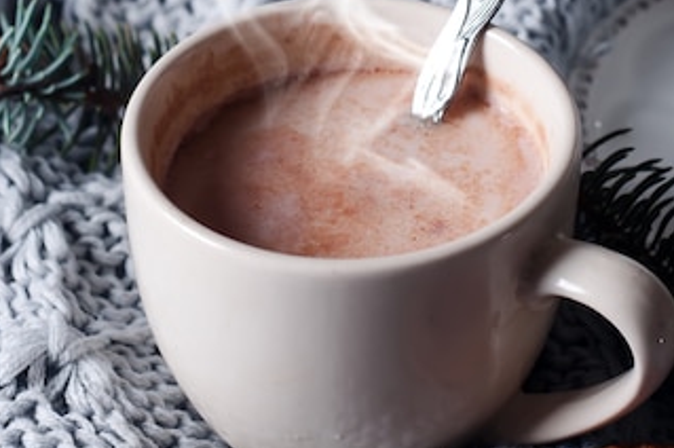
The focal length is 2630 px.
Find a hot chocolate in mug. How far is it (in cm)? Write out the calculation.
Position in the image: (370, 244)
Edges: (134, 96), (637, 404)
Apparent size = √((637 − 134)² + (404 − 96)²) = 590 px
Physical size ≈ 11.2 cm
Distance = focal length × physical size / apparent size = 2630 × 11.2 / 590 = 49.9 cm
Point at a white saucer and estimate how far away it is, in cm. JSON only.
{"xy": [664, 100], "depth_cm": 58.3}
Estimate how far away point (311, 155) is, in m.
0.512
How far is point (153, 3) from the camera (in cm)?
62.0
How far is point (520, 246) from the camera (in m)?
0.483
